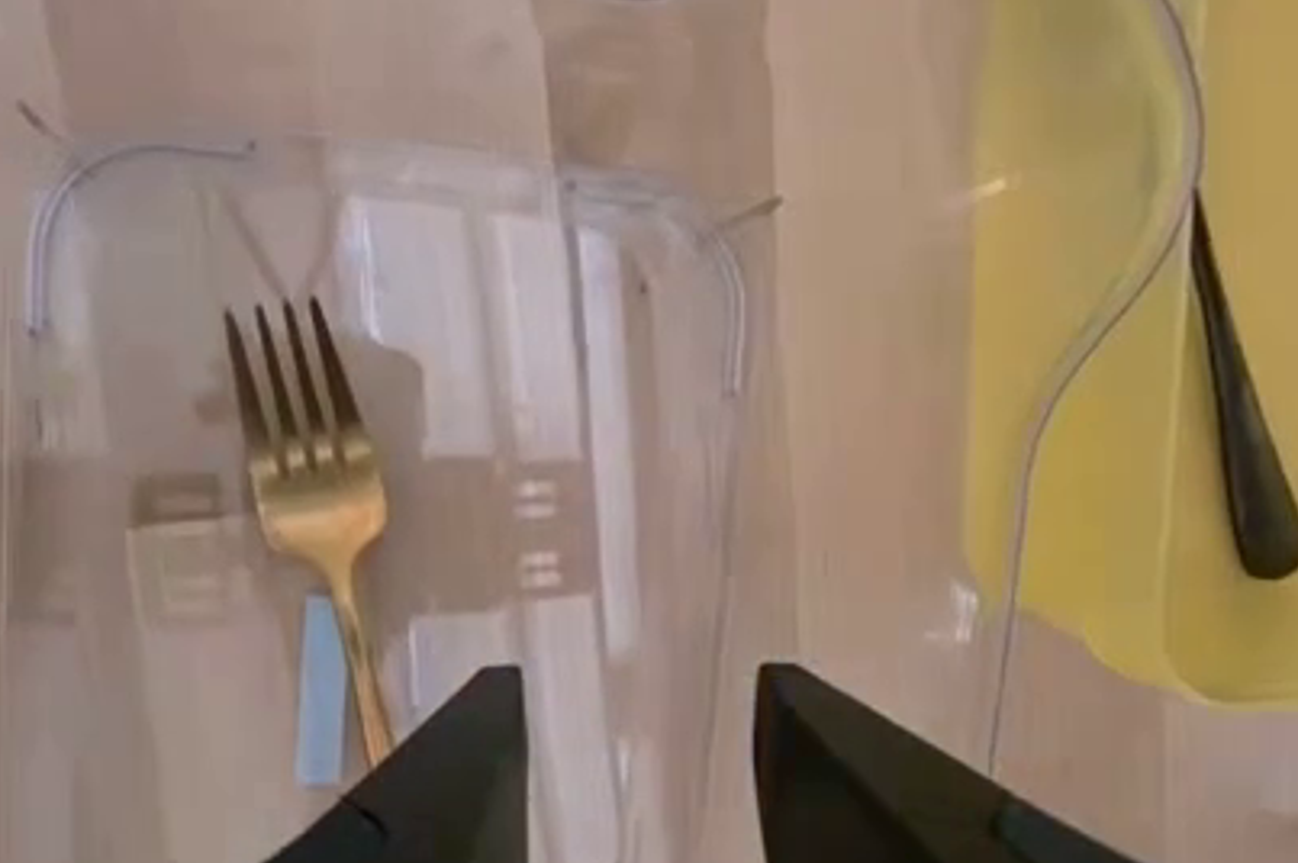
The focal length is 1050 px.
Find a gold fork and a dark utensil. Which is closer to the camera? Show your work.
Gold fork: pixel (320, 494), depth ≈ 20.4 cm
Dark utensil: pixel (1270, 536), depth ≈ 25.0 cm
Depths: 20.4 < 25.0
Closer to the camera: gold fork
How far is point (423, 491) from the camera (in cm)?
21.5
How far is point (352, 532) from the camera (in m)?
0.206
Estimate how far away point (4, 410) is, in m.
0.198
